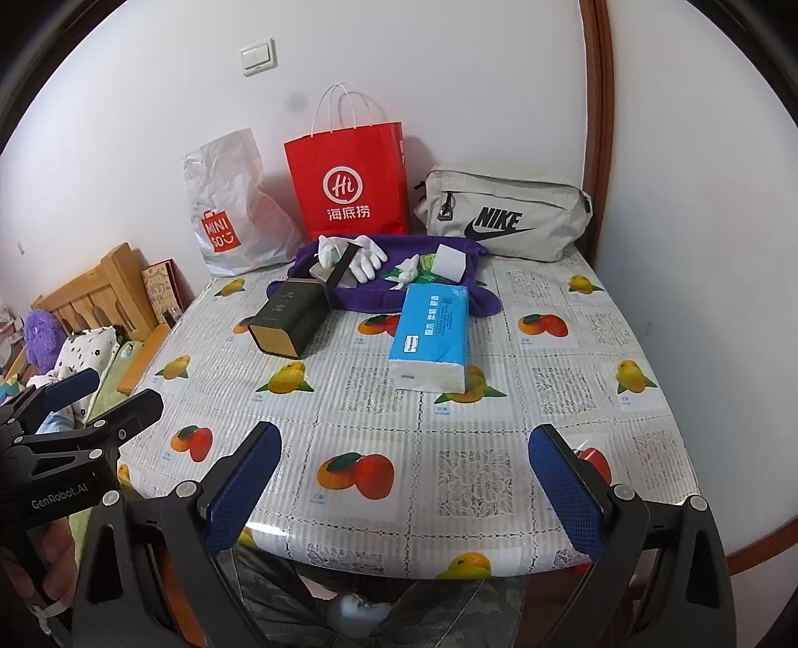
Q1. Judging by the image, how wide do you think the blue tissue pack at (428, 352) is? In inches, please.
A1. About 3.4 in.

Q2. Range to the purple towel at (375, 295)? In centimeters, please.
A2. About 48.1 cm.

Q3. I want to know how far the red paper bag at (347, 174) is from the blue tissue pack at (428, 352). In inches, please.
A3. About 16.8 in.

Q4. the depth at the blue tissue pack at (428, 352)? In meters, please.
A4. About 0.348 m.

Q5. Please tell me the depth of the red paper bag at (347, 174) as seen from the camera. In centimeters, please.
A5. About 55.0 cm.

